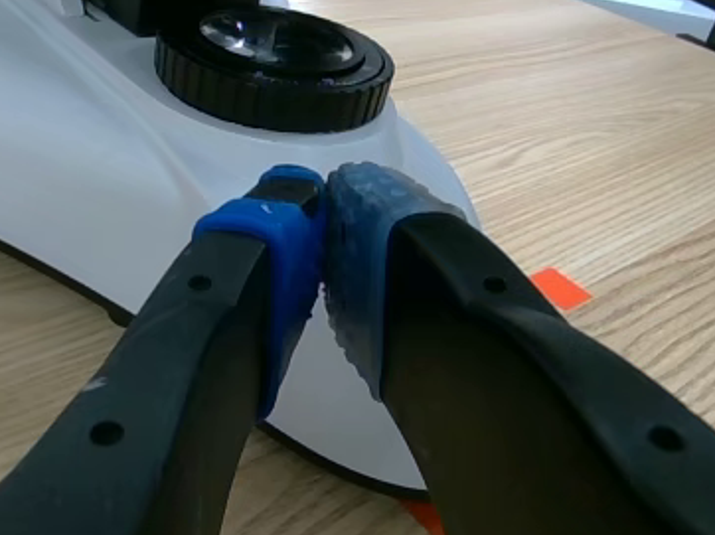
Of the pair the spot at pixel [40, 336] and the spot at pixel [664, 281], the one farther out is the spot at pixel [664, 281].
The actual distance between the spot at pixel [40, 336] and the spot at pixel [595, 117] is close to three hundred fifty-four millimetres.
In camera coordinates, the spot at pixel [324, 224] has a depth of one hundred twenty-six millimetres.
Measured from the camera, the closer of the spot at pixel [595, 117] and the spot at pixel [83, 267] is the spot at pixel [83, 267].
